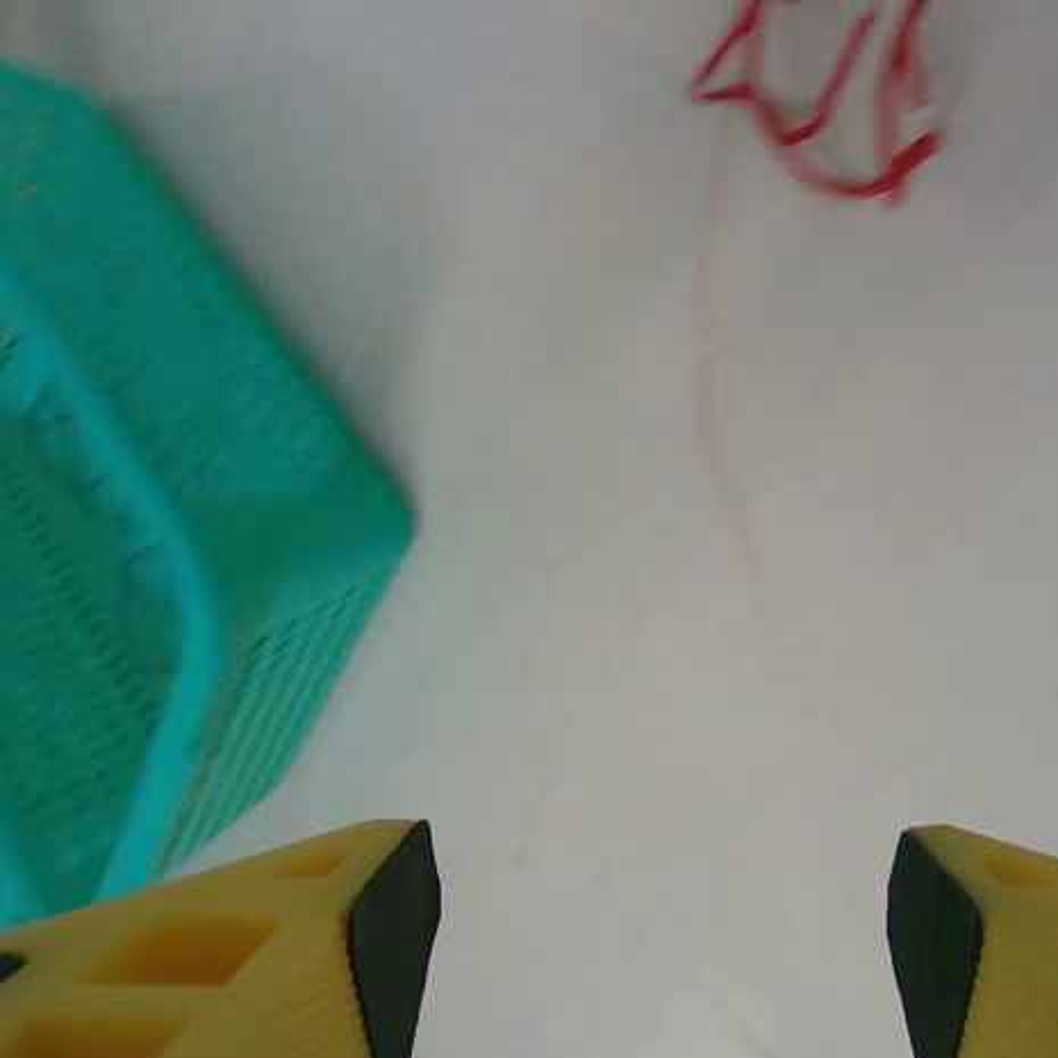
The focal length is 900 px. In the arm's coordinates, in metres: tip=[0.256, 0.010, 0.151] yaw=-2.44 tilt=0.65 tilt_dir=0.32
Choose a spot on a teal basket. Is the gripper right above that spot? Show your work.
Teal basket: at (167, 535)
Spot straight below the gripper: (1016, 573)
Error right in the image ≈ -0.182 m
Error up in the image ≈ 0.005 m
Image right, in the arm's axes = (cos(yaw), sin(yaw)) = (cos(-2.44), sin(-2.44)) = (-0.764, -0.645)
Image up, in the arm's axes = (-sin(yaw), cos(yaw)) = (0.645, -0.764)
Move = error right * image right + error up * image up = -0.182 * (-0.764, -0.645) + 0.005 * (0.645, -0.764) = (0.142, 0.114) m
Target = tip + move = (0.256, 0.010) + (0.142, 0.114) = (0.398, 0.124) m
Distance to move = sqrt(0.142^2 + 0.114^2) = 0.182 m
Lined up (within 0.02 m)? 0.182 >= 0.02, so no
